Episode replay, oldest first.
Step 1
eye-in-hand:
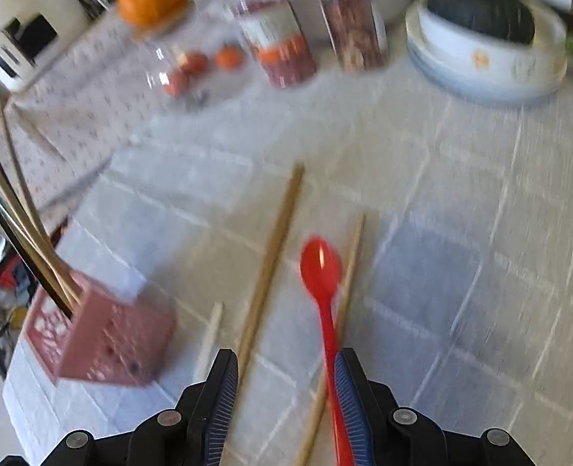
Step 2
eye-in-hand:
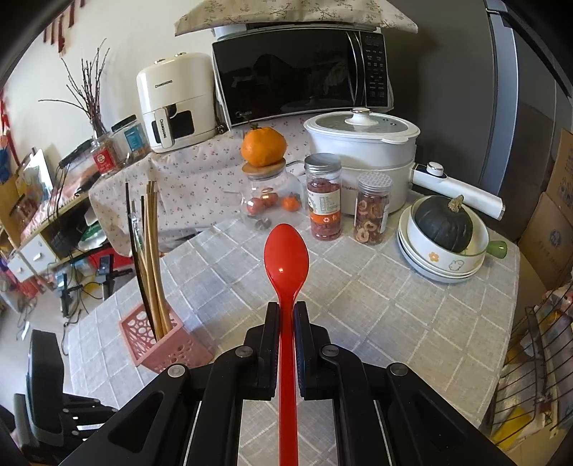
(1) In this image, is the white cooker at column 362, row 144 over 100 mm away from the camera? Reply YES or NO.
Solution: YES.
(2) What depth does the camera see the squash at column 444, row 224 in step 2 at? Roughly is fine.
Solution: Around 252 mm.
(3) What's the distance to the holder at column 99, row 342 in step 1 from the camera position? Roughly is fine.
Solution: Around 187 mm.
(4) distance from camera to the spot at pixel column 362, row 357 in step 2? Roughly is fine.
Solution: Around 247 mm.
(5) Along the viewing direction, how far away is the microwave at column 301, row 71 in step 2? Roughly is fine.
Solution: Around 415 mm.
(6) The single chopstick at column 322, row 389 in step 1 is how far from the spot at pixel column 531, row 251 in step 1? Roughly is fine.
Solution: Around 181 mm.
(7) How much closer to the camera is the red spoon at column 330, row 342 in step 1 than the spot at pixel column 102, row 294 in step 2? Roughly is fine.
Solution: 459 mm.
